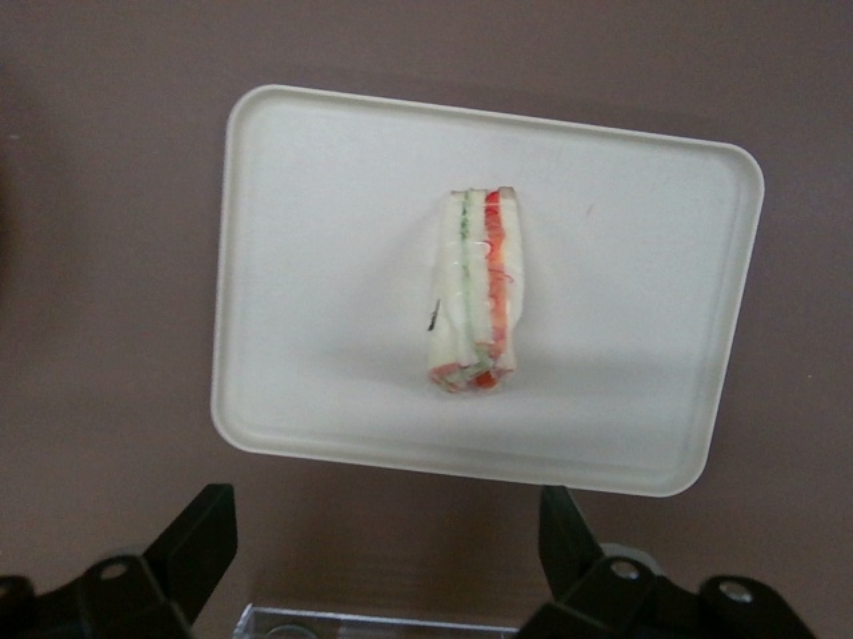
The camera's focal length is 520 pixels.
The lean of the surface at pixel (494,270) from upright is 54 deg.
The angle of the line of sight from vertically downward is 9 deg.
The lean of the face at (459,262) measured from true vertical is 50 deg.
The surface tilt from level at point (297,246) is 0 deg.
